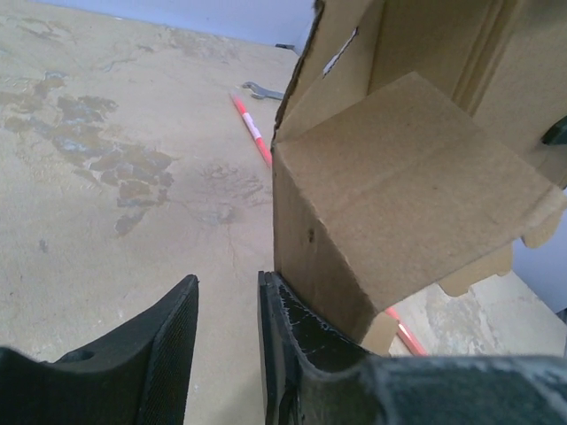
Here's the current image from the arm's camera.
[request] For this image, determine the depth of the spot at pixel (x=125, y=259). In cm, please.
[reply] about 26.8 centimetres
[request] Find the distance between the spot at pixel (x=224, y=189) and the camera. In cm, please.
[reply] about 38.5 centimetres
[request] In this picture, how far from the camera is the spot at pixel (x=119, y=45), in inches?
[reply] about 18.0 inches
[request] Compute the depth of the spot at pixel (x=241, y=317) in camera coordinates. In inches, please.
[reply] about 11.5 inches
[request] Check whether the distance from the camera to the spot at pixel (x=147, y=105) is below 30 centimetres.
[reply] nope
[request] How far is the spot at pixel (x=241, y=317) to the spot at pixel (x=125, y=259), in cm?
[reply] about 9.8 centimetres
